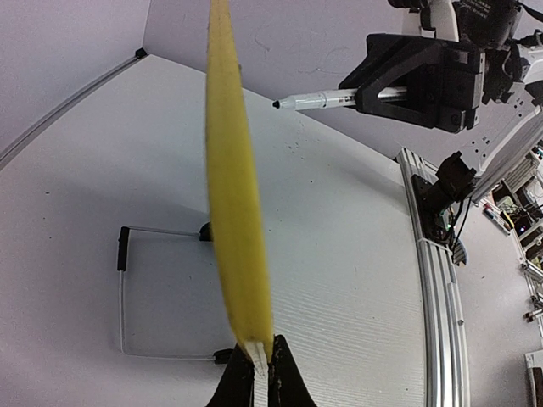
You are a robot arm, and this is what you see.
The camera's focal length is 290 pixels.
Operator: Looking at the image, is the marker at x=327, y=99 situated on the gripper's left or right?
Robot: right
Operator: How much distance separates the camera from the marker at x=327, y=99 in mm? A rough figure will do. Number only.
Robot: 147
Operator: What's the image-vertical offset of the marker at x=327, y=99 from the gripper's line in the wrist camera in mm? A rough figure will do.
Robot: up 72
